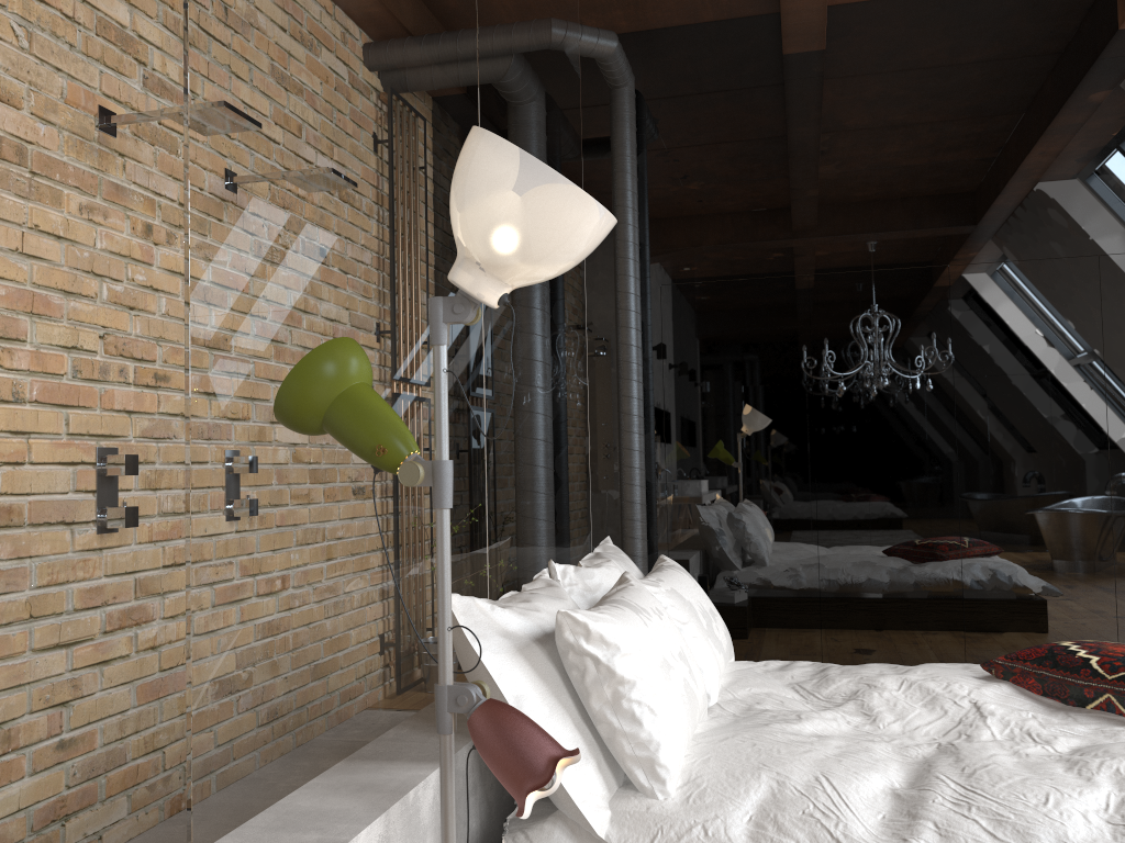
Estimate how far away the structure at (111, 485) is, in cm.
279.7
